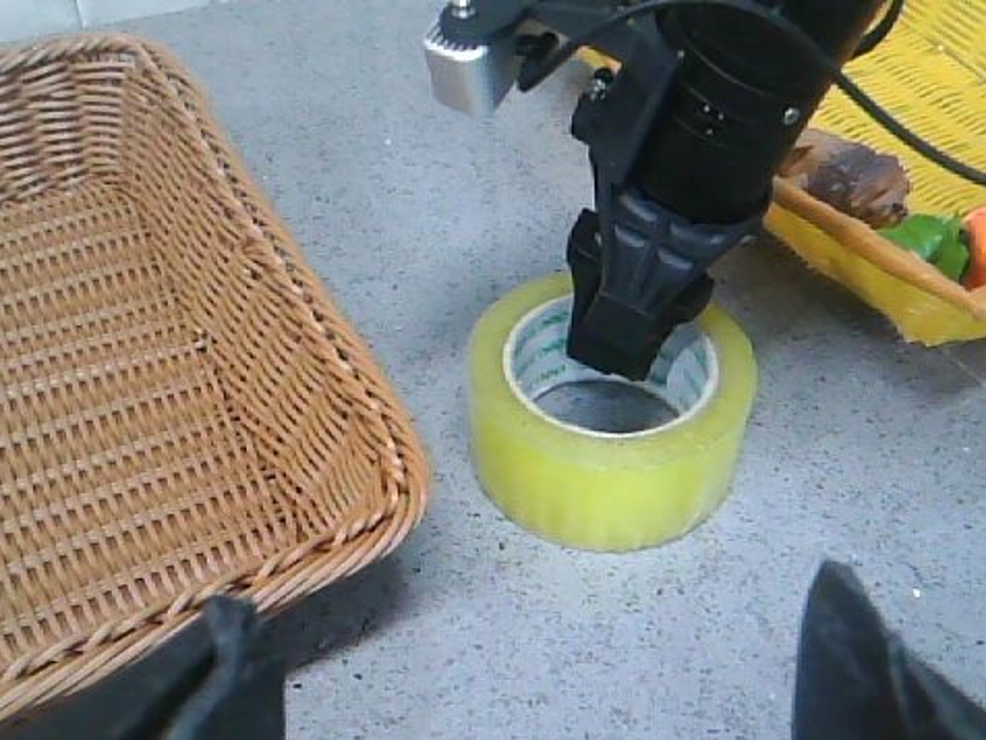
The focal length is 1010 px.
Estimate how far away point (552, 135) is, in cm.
58.2
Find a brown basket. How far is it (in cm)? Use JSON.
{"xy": [150, 425], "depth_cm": 39.6}
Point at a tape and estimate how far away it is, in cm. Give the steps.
Position in the image: (583, 486)
Opposite edges: (471, 389), (738, 446)
Size in the image = √((738 - 471)² + (446 - 389)²) = 273 px
Actual size ≈ 10.1 cm
Depth = focal length · actual size / size in the image = 1010 · 10.1 / 273 = 37.4 cm
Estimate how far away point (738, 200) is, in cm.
33.8
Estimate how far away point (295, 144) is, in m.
0.56
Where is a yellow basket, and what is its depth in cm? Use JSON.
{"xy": [968, 71], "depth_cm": 63.8}
